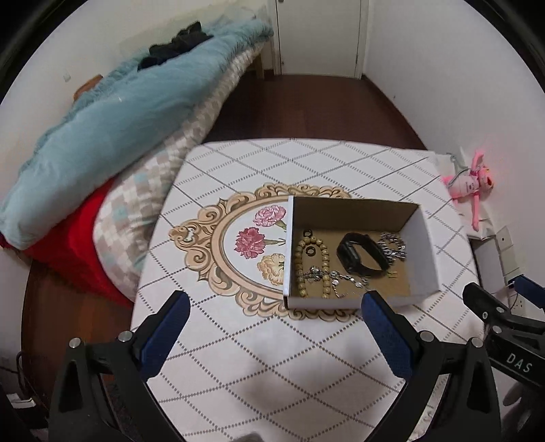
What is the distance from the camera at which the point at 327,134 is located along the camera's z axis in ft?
3.657

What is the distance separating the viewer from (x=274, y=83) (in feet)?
5.187

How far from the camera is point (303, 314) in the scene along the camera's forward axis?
0.240 m

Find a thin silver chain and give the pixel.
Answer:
(340,277)

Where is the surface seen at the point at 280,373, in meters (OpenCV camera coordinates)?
(0.007, 0.167, 0.204)

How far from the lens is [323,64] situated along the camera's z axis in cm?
157.4

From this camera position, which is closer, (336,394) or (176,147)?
(336,394)

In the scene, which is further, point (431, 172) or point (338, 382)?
point (431, 172)

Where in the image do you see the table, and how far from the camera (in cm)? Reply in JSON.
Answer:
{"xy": [272, 357], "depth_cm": 21.5}

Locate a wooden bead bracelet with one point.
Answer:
(299, 261)

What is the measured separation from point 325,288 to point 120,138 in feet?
1.466

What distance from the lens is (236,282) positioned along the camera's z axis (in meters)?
0.265

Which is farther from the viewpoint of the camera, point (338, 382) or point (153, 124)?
point (153, 124)

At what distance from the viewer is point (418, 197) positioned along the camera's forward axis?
1.042ft

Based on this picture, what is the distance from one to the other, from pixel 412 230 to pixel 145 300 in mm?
395

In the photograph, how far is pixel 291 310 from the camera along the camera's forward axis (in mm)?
243

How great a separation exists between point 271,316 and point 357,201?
175 mm

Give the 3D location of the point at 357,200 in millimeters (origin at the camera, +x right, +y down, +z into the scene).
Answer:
(100, -36, 236)

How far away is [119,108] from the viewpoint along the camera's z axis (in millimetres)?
291

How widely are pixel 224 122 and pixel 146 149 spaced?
1022 millimetres

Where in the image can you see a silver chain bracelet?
[393,246]

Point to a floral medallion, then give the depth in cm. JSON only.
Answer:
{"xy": [252, 240], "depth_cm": 29.5}

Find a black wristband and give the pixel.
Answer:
(361, 255)
